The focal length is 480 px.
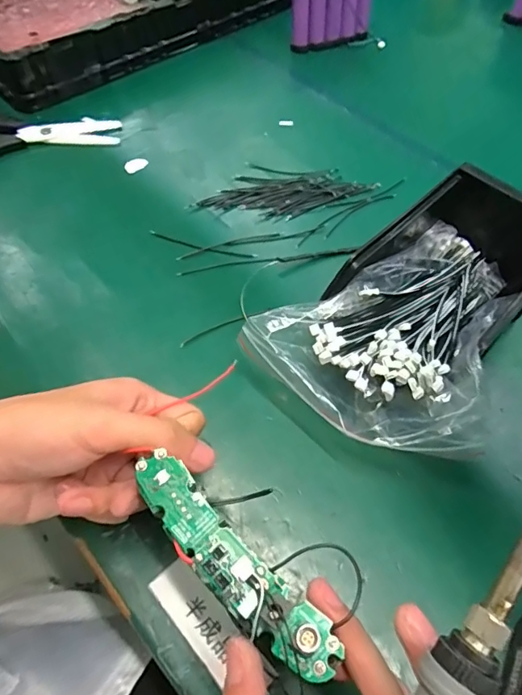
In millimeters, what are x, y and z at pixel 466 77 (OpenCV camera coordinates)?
(275, -360, 628)

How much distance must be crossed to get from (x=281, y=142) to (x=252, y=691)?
1.625 ft

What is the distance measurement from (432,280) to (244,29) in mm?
510

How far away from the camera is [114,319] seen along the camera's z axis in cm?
38.2

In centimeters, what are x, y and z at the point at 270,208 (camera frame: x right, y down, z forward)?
(1.0, -13.2, 45.5)

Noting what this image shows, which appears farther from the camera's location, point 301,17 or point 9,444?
point 301,17

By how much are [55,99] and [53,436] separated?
47.2 centimetres

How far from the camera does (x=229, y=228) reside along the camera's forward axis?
0.440 metres

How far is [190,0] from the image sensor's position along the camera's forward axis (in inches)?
23.68

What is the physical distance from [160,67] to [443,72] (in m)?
0.365

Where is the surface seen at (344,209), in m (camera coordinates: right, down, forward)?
(0.080, -0.131, 0.453)

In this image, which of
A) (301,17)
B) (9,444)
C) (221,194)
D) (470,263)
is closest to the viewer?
(9,444)

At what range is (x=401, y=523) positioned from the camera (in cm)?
29.8

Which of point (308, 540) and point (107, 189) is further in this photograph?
point (107, 189)

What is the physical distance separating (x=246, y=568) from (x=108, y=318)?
0.809 feet

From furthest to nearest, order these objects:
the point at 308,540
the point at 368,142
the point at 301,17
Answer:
the point at 301,17
the point at 368,142
the point at 308,540

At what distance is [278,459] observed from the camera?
317 mm

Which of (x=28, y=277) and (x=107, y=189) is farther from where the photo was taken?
(x=107, y=189)

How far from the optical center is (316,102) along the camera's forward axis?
55.9cm

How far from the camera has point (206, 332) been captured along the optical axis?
0.373 meters

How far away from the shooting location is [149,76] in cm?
59.6

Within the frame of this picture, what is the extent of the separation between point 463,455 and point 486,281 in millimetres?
161

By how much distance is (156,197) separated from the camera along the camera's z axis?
0.462m
